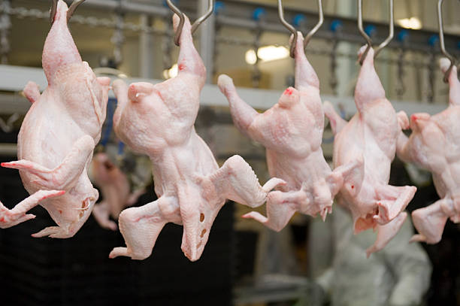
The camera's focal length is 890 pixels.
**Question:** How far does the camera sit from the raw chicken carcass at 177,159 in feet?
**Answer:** 5.1 ft

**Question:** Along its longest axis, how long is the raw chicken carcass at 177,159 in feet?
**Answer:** 1.4 ft

